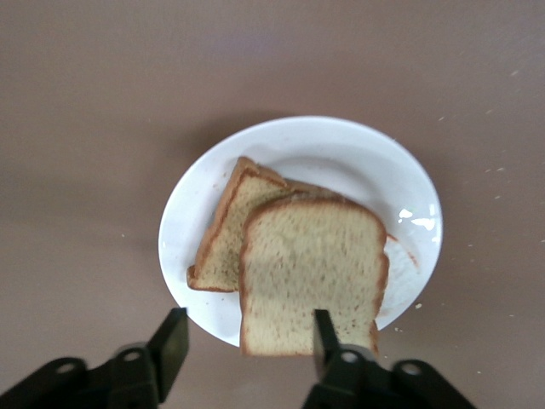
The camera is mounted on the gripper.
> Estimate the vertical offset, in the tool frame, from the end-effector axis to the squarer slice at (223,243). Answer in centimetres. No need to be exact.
Up: 2 cm
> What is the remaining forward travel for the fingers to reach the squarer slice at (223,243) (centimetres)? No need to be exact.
9 cm
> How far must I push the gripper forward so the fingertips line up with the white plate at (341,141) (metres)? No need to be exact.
0.08 m
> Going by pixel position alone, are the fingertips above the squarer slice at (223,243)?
No
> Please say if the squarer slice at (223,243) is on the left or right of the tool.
Left
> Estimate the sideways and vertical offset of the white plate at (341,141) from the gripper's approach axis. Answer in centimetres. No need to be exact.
Right: 6 cm / up: 10 cm
